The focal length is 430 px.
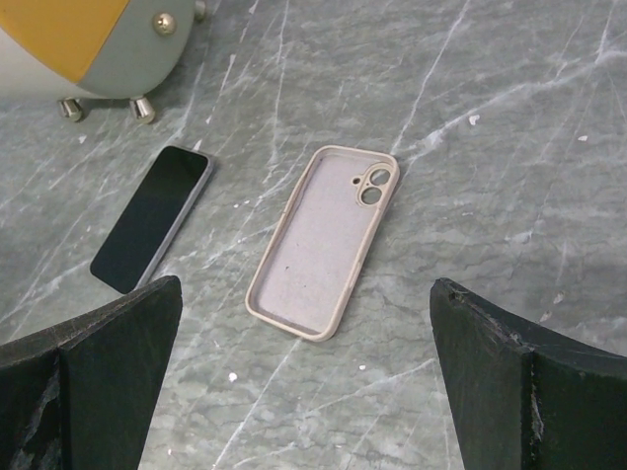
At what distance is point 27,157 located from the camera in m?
0.537

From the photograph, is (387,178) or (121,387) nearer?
(121,387)

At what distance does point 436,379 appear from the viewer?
0.864 ft

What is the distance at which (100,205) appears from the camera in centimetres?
44.7

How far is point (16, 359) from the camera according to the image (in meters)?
0.076

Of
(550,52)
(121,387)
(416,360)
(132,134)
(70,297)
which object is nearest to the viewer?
(121,387)

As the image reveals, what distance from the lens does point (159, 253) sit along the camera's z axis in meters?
0.383

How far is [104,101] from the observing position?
1.727ft

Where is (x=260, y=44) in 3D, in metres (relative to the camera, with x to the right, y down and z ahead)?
(-0.057, -0.205, 0.461)

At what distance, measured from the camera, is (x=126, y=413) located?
0.358 feet

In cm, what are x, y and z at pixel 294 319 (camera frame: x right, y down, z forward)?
(-1.3, 6.1, 31.2)

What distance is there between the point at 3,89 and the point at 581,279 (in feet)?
1.756

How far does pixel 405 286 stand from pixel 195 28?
1.378ft

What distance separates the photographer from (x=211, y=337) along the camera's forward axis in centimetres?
33.5

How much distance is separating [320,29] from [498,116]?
21.3cm

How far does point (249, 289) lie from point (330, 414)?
0.107 metres

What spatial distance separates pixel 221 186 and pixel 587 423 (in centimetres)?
36.6

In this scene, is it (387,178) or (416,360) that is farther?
(387,178)

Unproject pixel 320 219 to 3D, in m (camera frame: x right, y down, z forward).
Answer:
(0.006, -0.012, 0.337)

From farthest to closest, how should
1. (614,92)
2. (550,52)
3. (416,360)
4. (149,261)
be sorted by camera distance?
(149,261) → (550,52) → (614,92) → (416,360)

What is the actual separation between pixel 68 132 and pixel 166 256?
0.860 feet

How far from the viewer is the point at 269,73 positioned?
1.431 ft

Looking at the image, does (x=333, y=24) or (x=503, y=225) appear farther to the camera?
(x=333, y=24)
